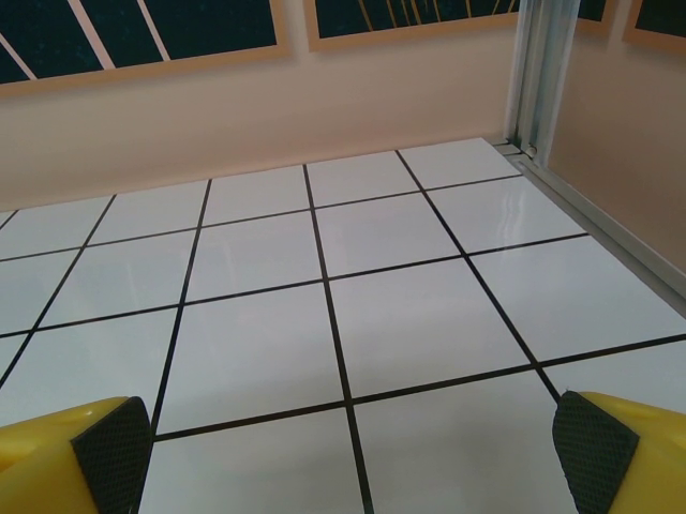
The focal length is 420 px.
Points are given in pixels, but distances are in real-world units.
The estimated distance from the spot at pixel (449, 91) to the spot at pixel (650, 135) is 20.6 cm.
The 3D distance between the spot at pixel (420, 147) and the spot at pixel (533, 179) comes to 12.7 cm.
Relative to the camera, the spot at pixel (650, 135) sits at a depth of 32.4 cm.
